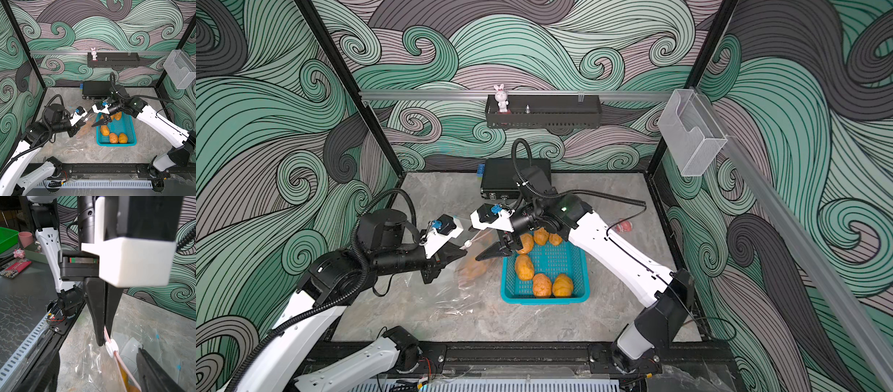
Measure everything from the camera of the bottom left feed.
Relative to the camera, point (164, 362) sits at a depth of 44.3 cm.
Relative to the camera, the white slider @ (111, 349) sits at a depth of 11.7 cm.
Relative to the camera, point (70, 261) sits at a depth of 11.6 cm.
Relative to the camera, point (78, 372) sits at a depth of 38.0 cm.
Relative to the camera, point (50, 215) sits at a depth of 33.4 cm.
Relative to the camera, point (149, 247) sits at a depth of 4.8 cm.
